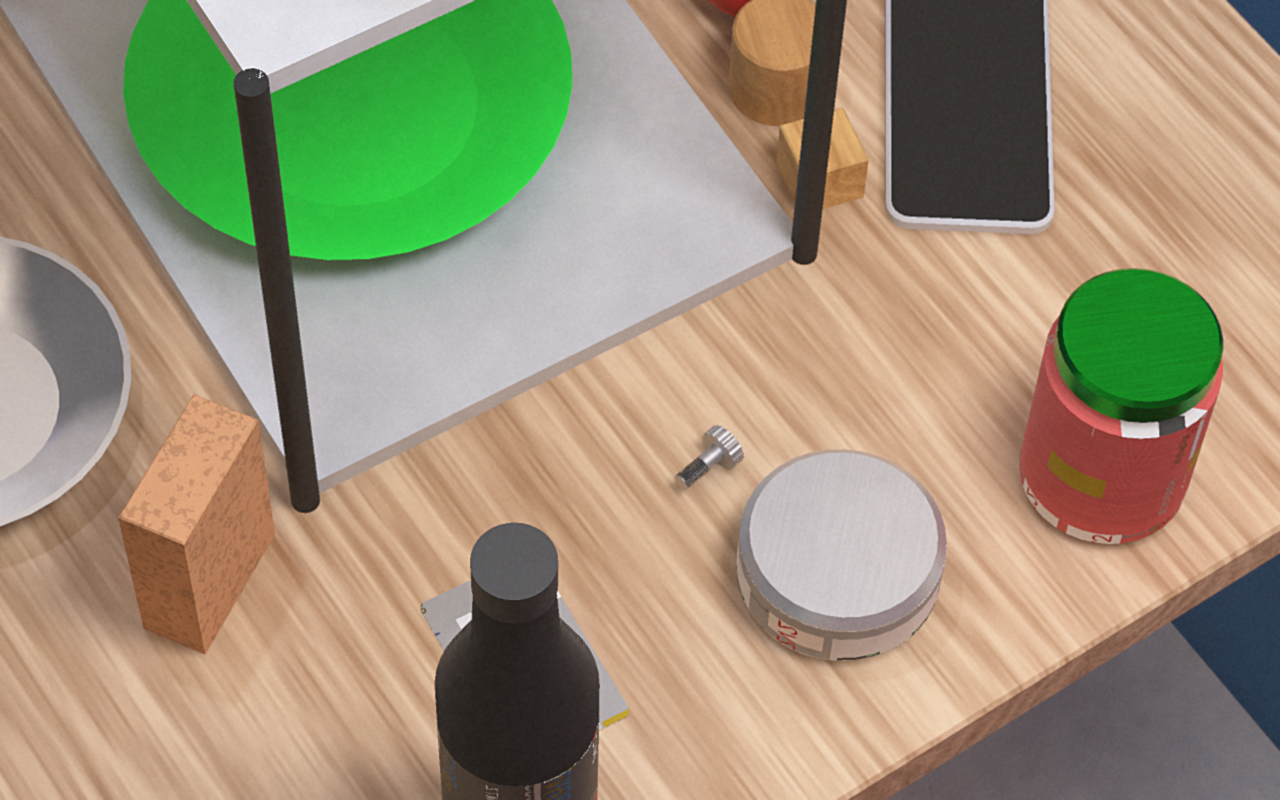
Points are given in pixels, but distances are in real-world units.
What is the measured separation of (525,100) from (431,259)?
87 mm

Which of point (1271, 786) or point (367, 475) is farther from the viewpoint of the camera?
point (1271, 786)

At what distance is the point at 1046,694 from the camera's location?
140.2 cm

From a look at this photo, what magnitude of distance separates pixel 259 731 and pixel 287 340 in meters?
0.17

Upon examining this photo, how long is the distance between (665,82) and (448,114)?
0.327ft

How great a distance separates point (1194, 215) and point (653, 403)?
0.26m

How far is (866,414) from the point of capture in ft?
4.74

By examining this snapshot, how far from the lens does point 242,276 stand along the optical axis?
4.797ft

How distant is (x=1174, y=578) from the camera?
1406mm

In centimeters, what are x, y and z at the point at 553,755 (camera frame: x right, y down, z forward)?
(-3.1, 12.8, 121.0)

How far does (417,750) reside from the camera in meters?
1.36

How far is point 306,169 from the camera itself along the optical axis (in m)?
1.49

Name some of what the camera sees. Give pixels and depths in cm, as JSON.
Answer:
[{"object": "bolt", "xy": [713, 455], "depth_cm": 141.7}, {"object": "can", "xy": [840, 554], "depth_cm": 136.9}]

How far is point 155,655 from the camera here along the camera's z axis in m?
1.38

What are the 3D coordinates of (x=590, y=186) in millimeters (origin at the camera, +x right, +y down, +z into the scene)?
(-22, -95, 1491)

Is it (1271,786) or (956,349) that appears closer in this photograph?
(956,349)

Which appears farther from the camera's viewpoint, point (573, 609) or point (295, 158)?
point (295, 158)

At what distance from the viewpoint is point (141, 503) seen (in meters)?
1.31
